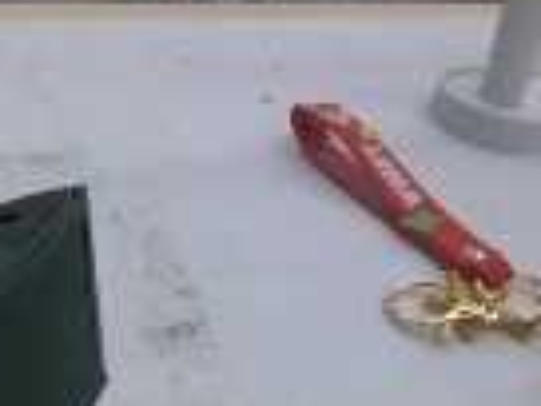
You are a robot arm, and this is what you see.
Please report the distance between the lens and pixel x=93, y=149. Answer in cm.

~31.8 cm

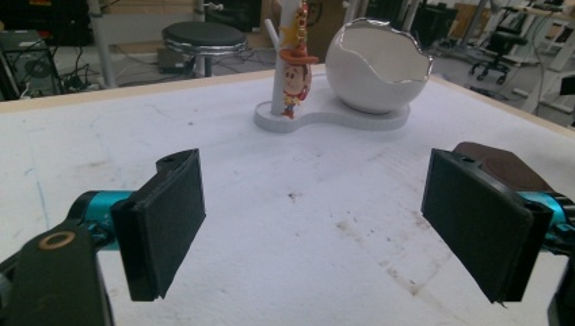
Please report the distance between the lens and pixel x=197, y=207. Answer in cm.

~9.6 cm

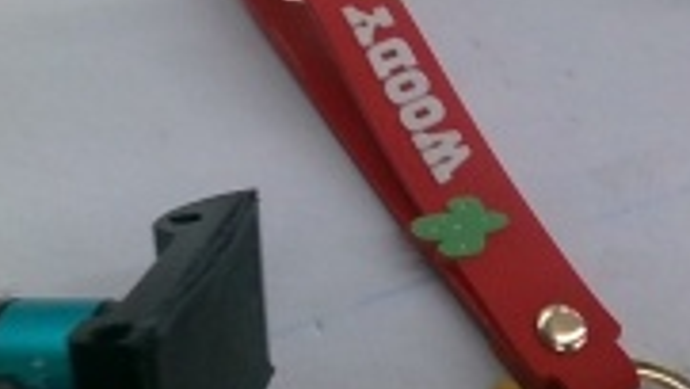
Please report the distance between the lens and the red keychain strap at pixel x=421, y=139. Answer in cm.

~13.5 cm

